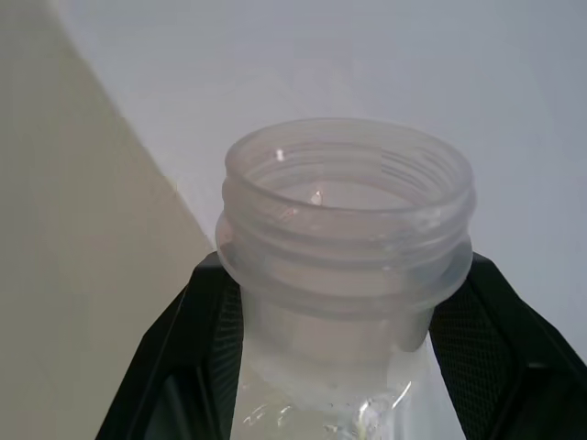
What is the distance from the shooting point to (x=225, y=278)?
0.234ft

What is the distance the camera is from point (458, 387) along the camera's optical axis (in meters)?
0.073

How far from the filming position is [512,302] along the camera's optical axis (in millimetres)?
66

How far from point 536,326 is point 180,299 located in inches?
2.50

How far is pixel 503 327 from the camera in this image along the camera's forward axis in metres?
0.063

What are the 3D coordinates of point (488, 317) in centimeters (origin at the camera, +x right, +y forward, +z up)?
(3.6, 6.5, -1.8)

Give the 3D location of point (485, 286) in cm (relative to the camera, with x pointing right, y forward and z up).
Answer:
(3.8, 6.9, -1.3)

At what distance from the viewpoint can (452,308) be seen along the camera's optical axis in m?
0.074

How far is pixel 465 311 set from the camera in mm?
71

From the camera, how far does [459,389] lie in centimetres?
7.2

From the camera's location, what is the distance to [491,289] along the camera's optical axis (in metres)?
0.069

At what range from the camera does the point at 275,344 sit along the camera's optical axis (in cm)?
8.2

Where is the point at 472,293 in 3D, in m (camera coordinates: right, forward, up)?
(0.036, 0.070, -0.014)
